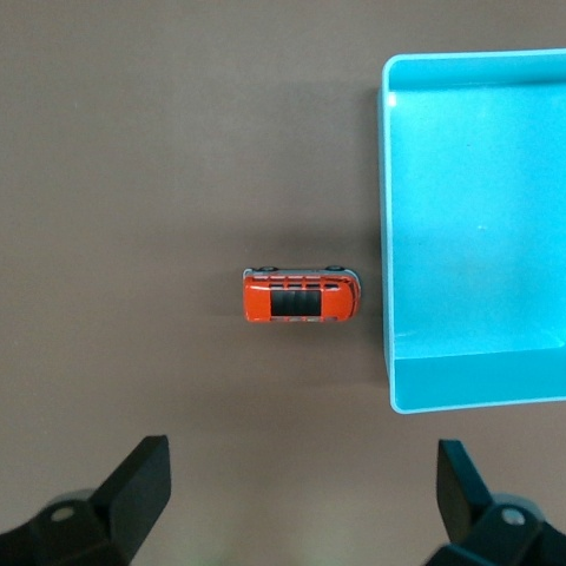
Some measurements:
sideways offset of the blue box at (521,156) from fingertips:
right by 0.210 m
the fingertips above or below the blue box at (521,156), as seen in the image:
below
